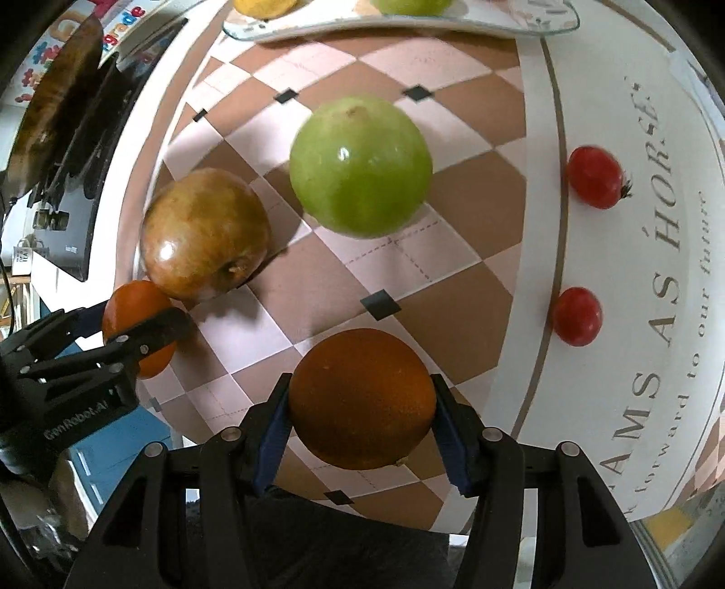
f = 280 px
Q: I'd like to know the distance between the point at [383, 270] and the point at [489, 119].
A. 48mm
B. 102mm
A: B.
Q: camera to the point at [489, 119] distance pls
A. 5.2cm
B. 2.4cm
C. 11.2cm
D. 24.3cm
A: C.
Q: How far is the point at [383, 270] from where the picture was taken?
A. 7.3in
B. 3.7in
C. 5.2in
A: C.
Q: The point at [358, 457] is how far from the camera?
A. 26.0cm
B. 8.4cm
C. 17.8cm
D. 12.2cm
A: B.
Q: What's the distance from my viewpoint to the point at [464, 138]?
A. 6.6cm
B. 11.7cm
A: B.
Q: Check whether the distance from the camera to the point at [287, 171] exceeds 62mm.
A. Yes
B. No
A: A.
